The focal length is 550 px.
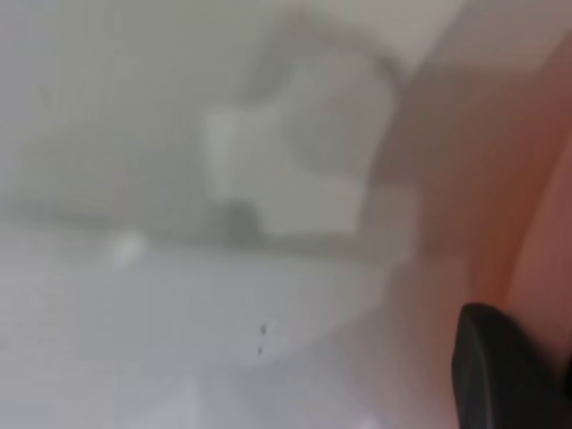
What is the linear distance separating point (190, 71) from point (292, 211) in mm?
42

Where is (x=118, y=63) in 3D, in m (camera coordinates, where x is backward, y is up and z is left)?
(-0.118, 0.034, 0.037)

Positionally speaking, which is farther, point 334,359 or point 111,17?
point 334,359

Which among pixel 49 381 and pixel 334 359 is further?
pixel 334 359

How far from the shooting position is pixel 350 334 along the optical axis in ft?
0.489

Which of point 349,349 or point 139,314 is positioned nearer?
point 139,314

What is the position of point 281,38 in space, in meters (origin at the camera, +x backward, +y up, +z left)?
(-0.130, 0.043, 0.003)

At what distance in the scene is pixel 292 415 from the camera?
0.485 feet

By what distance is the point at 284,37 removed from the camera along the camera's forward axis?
0.130 m

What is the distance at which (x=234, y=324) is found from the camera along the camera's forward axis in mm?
137

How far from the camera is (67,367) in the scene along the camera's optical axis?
0.410 ft

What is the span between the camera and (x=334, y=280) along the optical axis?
0.474ft

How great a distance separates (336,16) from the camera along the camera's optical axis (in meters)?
0.132

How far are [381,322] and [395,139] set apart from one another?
0.050 meters

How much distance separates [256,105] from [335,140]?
0.022 m

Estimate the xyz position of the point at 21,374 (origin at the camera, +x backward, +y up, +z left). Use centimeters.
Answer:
(-12.2, -3.4, 5.9)

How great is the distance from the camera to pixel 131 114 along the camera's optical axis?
0.395 feet

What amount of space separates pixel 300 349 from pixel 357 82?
7.0 centimetres

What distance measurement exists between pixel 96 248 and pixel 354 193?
64 millimetres

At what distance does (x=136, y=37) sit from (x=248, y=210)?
0.046m

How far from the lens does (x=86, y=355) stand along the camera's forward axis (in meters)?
0.126
